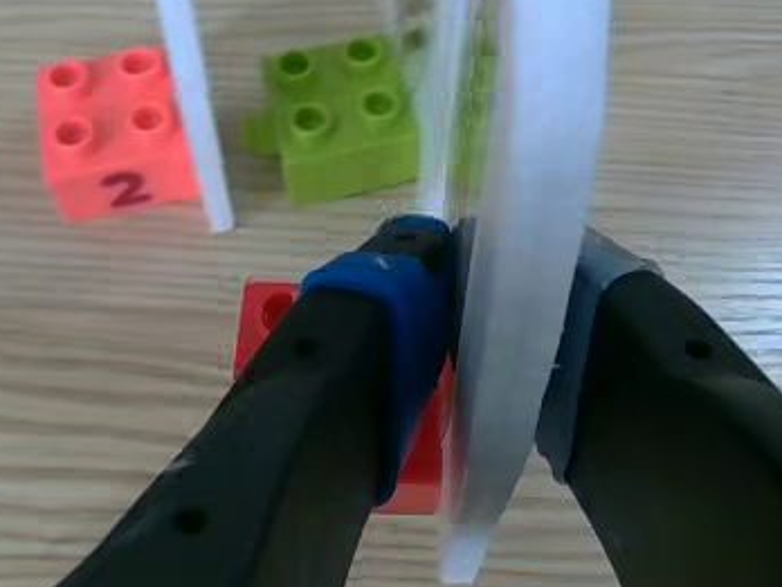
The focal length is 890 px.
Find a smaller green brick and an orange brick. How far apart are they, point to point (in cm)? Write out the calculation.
Smaller green brick: pixel (340, 127), depth ≈ 19.2 cm
Orange brick: pixel (111, 127), depth ≈ 18.8 cm
Difference in the image plane ≈ 4.9 cm
Depth difference = 19.2 − 18.8 = 0.4 cm
Straight-line distance = √(difference in the image plane² + depth difference²) = √(4.9² + 0.4²) = 4.9 cm
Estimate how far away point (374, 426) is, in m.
0.13
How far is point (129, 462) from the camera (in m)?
0.18
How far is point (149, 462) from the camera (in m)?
0.18
